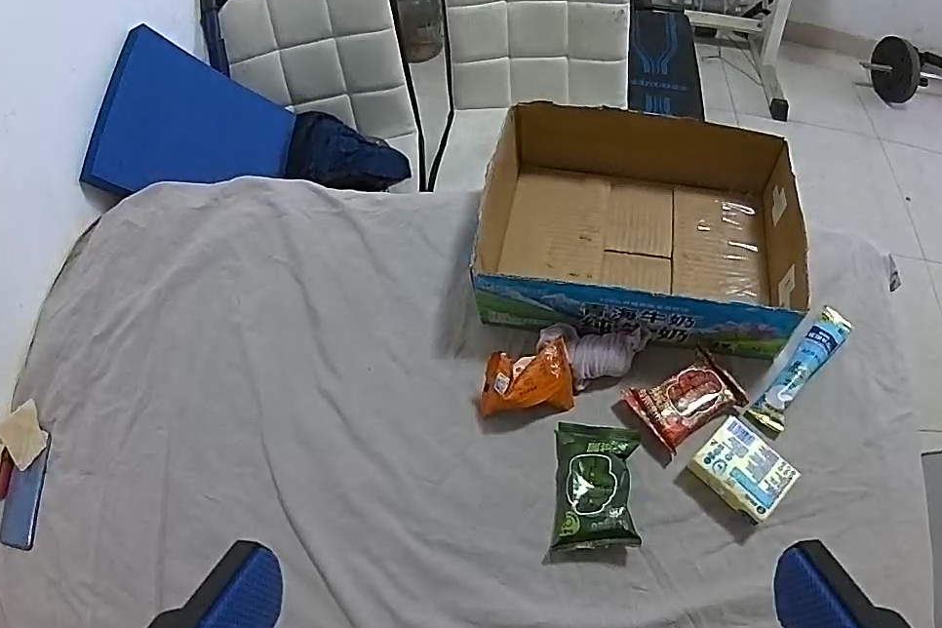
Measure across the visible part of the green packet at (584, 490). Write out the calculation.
True size: about 6.4 cm
Edge pixels: (555, 489), (629, 493)
Size in pixels = sqrt((629 - 555)^2 + (493 - 489)^2) = 74 px
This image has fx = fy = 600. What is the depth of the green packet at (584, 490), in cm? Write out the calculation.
Depth = focal length * true size / size in pixels = 600 * 6.4 / 74 = 51.9 cm
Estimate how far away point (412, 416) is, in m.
0.546
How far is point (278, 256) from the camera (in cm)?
62.0
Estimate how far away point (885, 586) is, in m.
0.483
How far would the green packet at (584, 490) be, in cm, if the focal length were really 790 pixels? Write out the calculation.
Depth = focal length * true size / size in pixels = 790 * 6.4 / 74 = 68.3 cm
